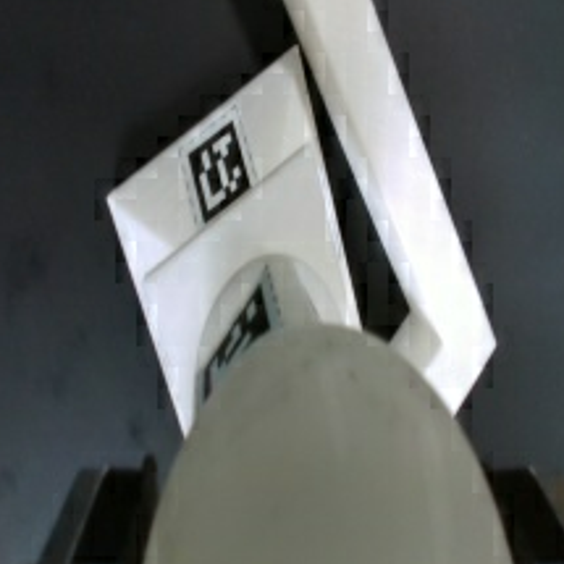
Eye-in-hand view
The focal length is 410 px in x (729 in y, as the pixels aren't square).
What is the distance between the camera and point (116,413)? Somewhere near 189 millimeters.
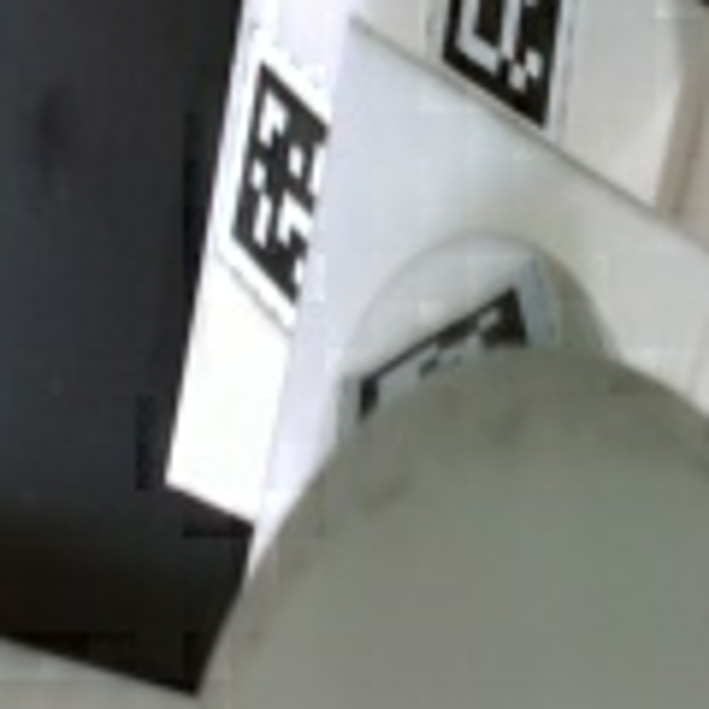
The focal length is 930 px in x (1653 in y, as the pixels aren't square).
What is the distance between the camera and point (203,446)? Somewhere near 200 millimeters.
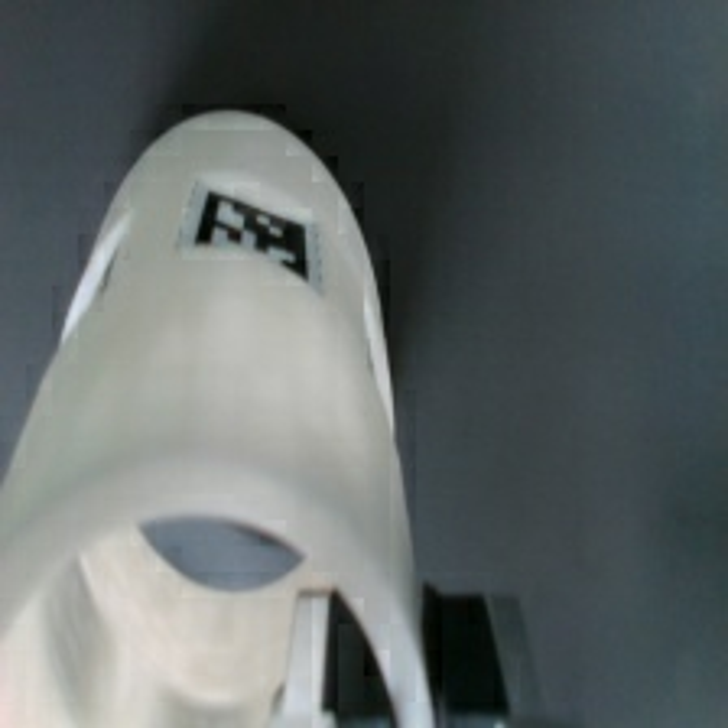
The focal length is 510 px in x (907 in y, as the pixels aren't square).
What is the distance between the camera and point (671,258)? Somewhere near 159 millimeters.
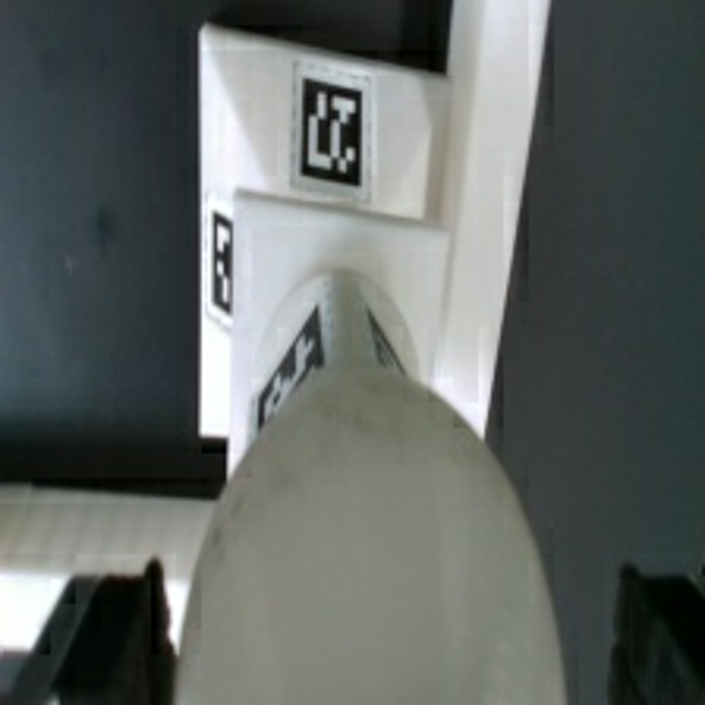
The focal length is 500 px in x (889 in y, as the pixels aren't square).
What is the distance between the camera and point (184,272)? Somewhere near 189 millimeters.
